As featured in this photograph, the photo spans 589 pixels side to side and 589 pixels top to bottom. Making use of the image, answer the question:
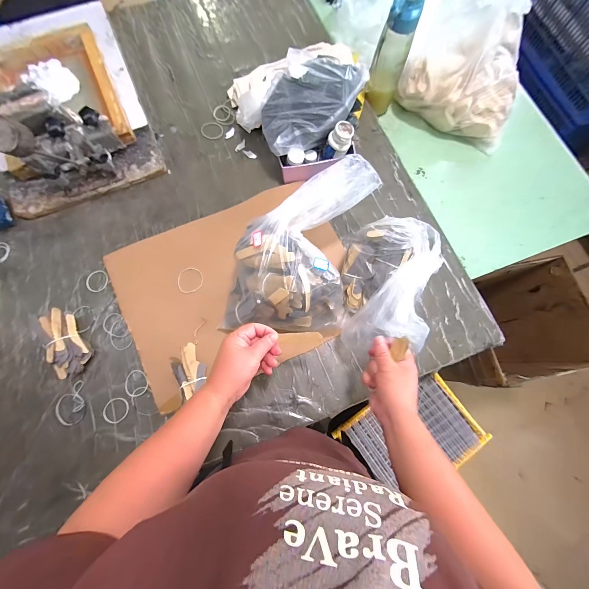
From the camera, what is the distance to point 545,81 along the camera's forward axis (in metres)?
1.202

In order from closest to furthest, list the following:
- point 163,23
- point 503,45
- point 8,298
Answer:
point 8,298
point 503,45
point 163,23

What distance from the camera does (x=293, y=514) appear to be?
0.215m

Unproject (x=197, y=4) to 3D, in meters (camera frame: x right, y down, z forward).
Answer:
(-0.270, -0.806, 0.752)

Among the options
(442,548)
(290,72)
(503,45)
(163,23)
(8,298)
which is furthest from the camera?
(163,23)

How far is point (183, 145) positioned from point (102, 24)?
0.415 meters

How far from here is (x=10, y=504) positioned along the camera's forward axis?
47.9 centimetres

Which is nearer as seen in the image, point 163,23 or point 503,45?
point 503,45

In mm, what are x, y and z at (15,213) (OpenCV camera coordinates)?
(-633, -183, 613)

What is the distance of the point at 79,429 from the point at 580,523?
6.450 feet

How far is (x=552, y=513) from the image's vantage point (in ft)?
4.135

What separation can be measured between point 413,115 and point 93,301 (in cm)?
91.4

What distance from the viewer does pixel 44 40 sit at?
663mm

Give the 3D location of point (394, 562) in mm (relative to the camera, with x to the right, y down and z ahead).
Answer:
(71, 191, 193)

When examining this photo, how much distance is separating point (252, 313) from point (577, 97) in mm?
1646

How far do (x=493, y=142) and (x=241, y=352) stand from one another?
0.807 metres

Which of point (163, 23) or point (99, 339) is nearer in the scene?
point (99, 339)

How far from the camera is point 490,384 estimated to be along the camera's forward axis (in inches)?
27.85

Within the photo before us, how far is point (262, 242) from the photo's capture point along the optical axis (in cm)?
46.3

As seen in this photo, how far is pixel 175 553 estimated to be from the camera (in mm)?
185

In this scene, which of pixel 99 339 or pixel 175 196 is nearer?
pixel 99 339

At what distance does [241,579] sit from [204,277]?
1.620ft

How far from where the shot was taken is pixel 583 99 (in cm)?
110.4
